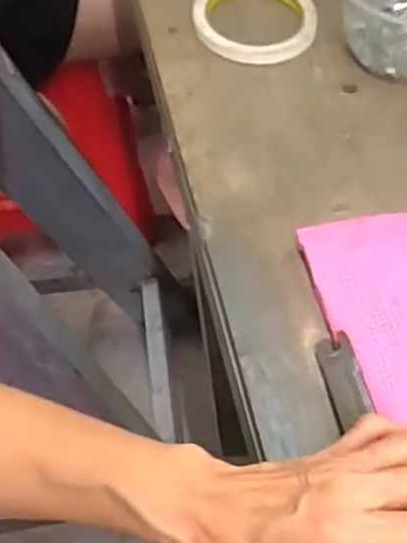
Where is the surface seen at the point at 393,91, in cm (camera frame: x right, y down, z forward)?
(14.9, -13.7, 50.6)

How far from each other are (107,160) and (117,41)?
342mm

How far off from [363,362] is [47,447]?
7.01 inches

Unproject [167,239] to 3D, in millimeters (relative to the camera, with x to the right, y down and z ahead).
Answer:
(-63, -54, 1303)

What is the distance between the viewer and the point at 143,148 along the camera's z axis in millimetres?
1409

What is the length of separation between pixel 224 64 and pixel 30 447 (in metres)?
0.340

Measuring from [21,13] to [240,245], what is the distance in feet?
1.923

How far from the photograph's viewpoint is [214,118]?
0.499 m

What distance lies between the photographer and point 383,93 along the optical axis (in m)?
0.505

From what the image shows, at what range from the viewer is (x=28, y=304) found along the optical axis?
613 millimetres

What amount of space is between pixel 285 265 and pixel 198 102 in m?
0.154

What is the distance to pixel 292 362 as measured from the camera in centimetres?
37.8

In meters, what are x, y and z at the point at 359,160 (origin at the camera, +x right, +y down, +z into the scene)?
(0.115, -0.079, 0.470)

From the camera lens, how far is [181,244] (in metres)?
1.302

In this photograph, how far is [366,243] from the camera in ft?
1.330

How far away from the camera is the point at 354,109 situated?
49.4cm

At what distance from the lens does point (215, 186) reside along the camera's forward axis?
1.508 ft
